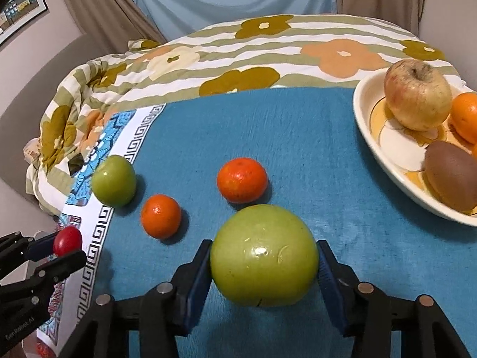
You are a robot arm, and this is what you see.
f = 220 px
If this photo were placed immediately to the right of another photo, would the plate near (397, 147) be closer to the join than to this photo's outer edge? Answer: no
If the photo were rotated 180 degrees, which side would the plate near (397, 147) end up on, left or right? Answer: left
